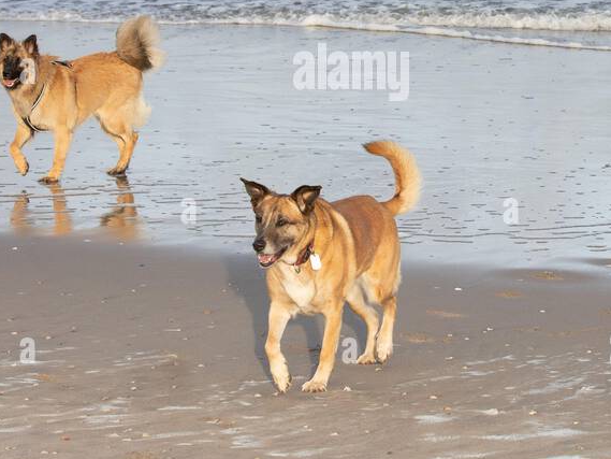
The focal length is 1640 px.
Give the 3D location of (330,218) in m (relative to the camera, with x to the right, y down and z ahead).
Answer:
(0.09, -0.04, 5.85)

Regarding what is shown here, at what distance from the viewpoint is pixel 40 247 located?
773cm

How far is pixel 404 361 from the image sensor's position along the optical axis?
610 centimetres

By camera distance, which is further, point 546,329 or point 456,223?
point 456,223

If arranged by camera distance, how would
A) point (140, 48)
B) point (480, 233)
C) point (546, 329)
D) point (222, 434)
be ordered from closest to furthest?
point (222, 434) → point (546, 329) → point (480, 233) → point (140, 48)

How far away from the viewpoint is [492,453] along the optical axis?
5076 millimetres

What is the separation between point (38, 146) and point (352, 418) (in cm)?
541

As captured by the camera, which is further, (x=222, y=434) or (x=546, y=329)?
(x=546, y=329)

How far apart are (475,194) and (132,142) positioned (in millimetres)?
2157

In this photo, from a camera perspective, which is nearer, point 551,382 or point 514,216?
point 551,382

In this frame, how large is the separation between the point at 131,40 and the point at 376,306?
11.9 ft

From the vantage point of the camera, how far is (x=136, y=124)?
31.7ft

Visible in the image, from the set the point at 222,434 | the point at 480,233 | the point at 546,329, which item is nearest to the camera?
the point at 222,434

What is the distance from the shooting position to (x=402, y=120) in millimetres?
10635

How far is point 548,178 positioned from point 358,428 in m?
3.87

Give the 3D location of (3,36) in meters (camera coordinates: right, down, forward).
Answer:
(-1.66, -1.07, 9.07)

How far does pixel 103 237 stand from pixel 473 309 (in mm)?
2079

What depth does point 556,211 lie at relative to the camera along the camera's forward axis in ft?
27.0

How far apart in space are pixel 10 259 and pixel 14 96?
2007 millimetres

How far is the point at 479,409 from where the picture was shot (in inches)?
217

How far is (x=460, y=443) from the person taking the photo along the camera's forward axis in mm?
5172

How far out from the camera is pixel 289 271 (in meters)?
5.73

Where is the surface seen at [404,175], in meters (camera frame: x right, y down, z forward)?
(0.39, -0.21, 6.52)
